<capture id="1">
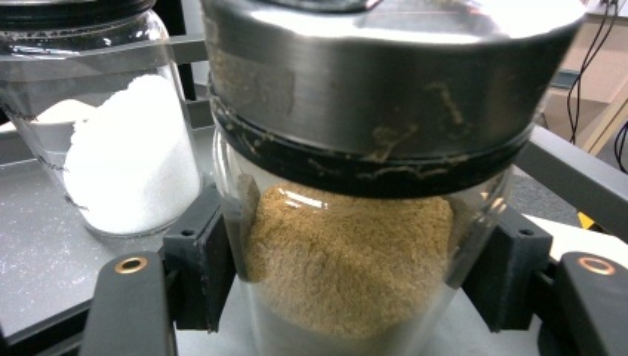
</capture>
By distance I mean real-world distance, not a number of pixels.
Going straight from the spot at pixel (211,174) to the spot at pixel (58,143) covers 95mm.
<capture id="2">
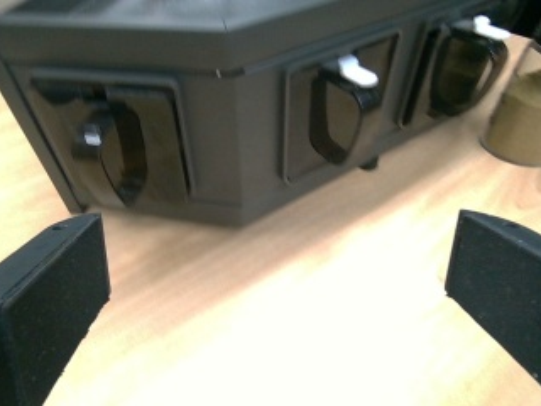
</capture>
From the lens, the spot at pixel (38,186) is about 289mm away.
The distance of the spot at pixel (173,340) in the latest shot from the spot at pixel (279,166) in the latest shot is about 121mm.
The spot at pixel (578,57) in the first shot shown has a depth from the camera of 1225mm.
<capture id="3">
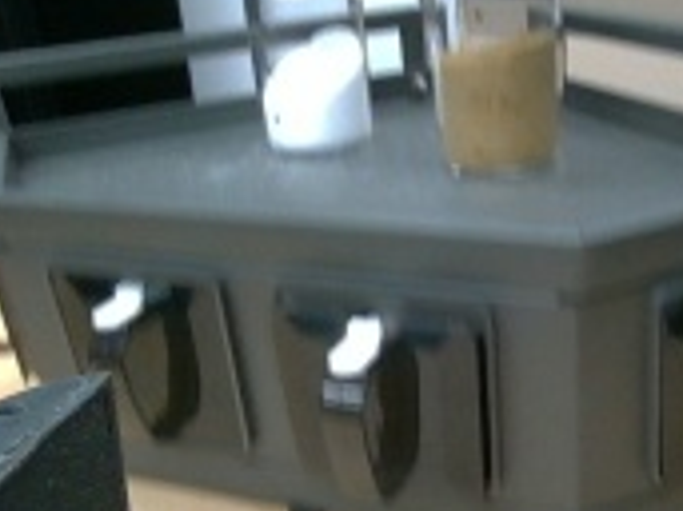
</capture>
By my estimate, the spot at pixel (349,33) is 478mm from the camera.
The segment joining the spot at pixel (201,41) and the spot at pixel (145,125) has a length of 61mm.
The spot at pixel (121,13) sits 1443mm from the camera.
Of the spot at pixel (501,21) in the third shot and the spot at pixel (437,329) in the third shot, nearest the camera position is the spot at pixel (437,329) in the third shot.
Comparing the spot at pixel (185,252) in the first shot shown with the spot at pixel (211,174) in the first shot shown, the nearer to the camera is the spot at pixel (185,252) in the first shot shown.
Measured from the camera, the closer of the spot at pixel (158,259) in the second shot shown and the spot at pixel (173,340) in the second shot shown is the spot at pixel (173,340) in the second shot shown.
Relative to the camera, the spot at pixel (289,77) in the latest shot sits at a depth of 476mm.
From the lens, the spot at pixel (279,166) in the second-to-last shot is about 230mm away.
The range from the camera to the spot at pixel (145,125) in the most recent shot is 534mm.
